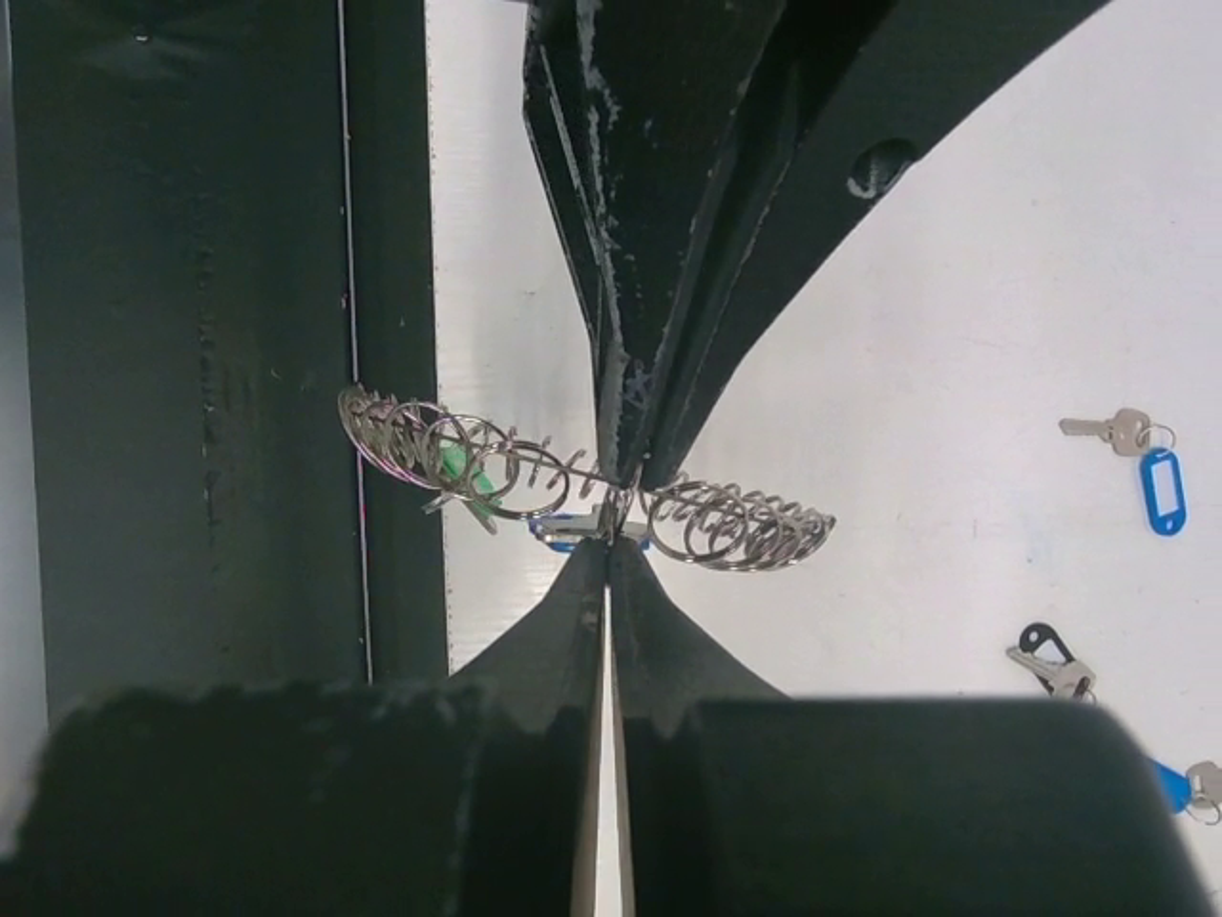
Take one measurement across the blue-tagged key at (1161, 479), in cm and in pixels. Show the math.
Physical size ≈ 4.8 cm
Opposite edges: (1156, 449), (1171, 535)
Size in the image = √((1171 − 1156)² + (535 − 449)²) = 87 px
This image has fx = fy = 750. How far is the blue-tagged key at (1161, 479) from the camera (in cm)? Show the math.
Distance = focal length × physical size / size in the image = 750 × 4.8 / 87 = 41.4 cm
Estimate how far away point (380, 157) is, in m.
0.331
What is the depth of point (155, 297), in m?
0.314
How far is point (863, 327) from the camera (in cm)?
36.8
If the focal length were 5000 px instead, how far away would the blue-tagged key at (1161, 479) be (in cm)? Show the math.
Distance = focal length × physical size / size in the image = 5000 × 4.8 / 87 = 275.9 cm
